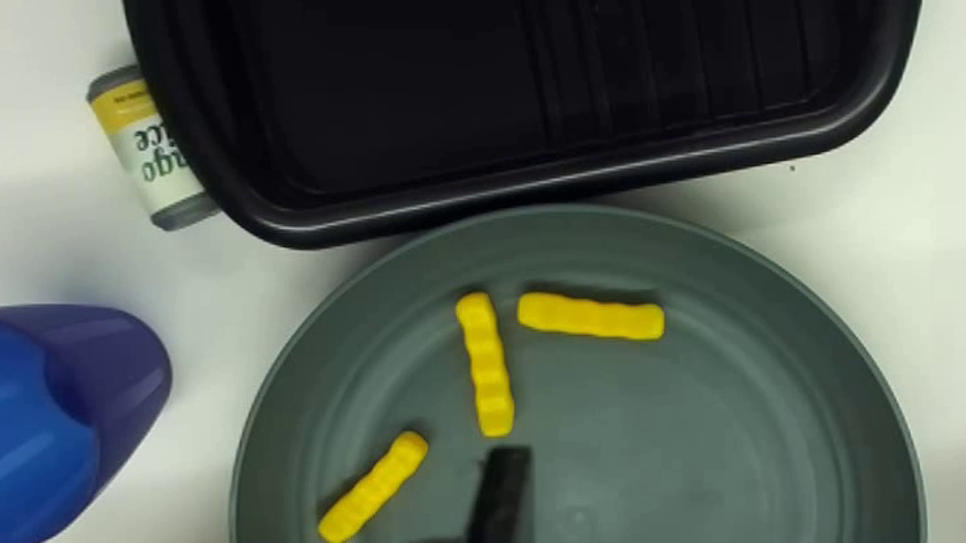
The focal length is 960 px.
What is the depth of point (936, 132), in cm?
34.5
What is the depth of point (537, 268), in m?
0.348
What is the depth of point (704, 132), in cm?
32.4
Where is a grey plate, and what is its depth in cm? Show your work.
Pixel: (729, 474)
Edges: (275, 361), (924, 507)
Apparent span = sqrt((924 - 275)**2 + (507 - 361)**2) = 665 px
Physical span ~ 23.3 cm
Depth = focal length * physical span / apparent span = 960 * 23.3 / 665 = 33.6 cm
